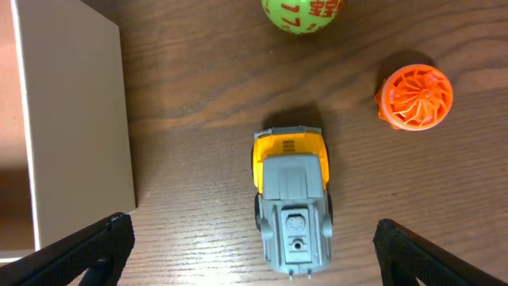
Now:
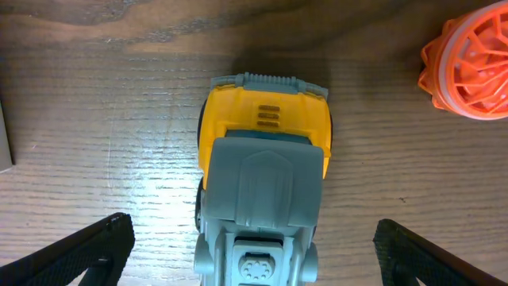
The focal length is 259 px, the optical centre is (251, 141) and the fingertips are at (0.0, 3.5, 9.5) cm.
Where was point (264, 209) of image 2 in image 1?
[293, 190]
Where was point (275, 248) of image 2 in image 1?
[303, 210]
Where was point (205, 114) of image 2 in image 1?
[254, 151]
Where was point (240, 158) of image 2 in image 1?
[277, 166]
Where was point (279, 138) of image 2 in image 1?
[296, 154]
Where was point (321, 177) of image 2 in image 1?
[319, 170]
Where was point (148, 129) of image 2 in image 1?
[217, 172]
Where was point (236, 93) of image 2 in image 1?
[270, 137]
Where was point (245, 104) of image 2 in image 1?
[275, 142]
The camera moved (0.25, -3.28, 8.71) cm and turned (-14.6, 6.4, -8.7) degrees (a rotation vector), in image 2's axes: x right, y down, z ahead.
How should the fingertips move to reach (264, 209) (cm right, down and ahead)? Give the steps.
In image 1: (293, 190)
Lens distortion: small
With the camera's turn undone = (293, 190) rotated by (14.6, -6.4, 8.7) degrees = (261, 127)
Parallax in y = 127 - 209 = -82 px
Pixels from centre = 127 - 141 = -14 px
Depth = (focal length × move down - pixels from centre × move ahead) / parallax = (259 × (-3.28) - (-14) × 8.71) / (-82) = (-849.52 - (-121.94)) / (-82) = -727.58 / (-82) = 8.9 cm
Right of the camera = (x - centre x) × depth / focal length = (264 - 251) × 8.9 / 259 = 0.4 cm
Down from the camera = (y - centre y) × depth / focal length = (209 - 141) × 8.9 / 259 = 2.3 cm
Offset = (right, down, depth) - fingertips = (0.4, 2.3, 8.9) - (0.0, 3.5, 9.5) = (0.4, -1.2, -0.6) cm
If I closed now, would that point be between the fingertips? maybe
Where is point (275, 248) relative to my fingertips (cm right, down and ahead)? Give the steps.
In image 1: (303, 210)
Lens distortion: small
With the camera's turn undone = (303, 210) rotated by (14.6, -6.4, 8.7) degrees = (267, 147)
Parallax in y = 147 - 248 = -101 px
Pixels from centre = 147 - 141 = 6 px
Depth = (focal length × move down - pixels from centre × move ahead) / parallax = (259 × (-3.28) - 6 × 8.71) / (-101) = (-849.52 - 52.26) / (-101) = -901.78 / (-101) = 8.9 cm
Right of the camera = (x - centre x) × depth / focal length = (275 - 251) × 8.9 / 259 = 0.8 cm
Down from the camera = (y - centre y) × depth / focal length = (248 - 141) × 8.9 / 259 = 3.7 cm
Offset = (right, down, depth) - fingertips = (0.8, 3.7, 8.9) - (0.0, 3.5, 9.5) = (0.8, 0.2, -0.6) cm
If I closed now, would that point be between the fingertips? yes
